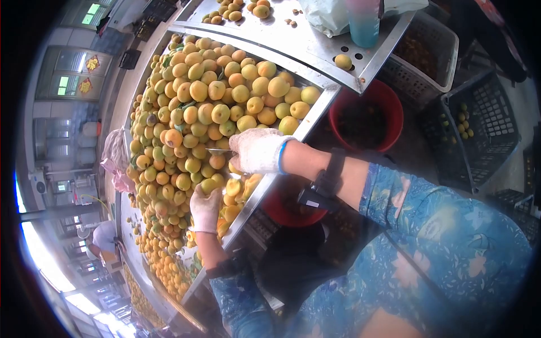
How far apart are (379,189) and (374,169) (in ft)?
0.098

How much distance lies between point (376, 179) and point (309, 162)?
0.099m

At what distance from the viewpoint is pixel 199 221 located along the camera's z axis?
1.039 feet

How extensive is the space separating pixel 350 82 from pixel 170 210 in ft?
2.105

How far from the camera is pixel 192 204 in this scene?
34.4cm

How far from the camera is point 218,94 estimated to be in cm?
36.0

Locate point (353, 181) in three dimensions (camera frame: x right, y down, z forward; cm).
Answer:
(9.9, 2.1, 22.9)

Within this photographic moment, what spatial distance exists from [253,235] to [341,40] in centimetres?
68.6

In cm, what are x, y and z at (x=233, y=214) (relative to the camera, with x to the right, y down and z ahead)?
(-12.8, 12.6, 43.7)

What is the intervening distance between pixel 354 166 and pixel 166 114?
1.536 feet

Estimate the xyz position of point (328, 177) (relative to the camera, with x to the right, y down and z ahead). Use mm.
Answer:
(63, 15, 235)

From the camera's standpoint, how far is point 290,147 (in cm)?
24.8

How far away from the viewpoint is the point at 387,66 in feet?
1.518

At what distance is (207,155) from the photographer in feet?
1.472

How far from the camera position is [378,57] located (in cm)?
27.0

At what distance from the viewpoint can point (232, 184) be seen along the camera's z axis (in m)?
0.445

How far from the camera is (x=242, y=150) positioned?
0.274 m
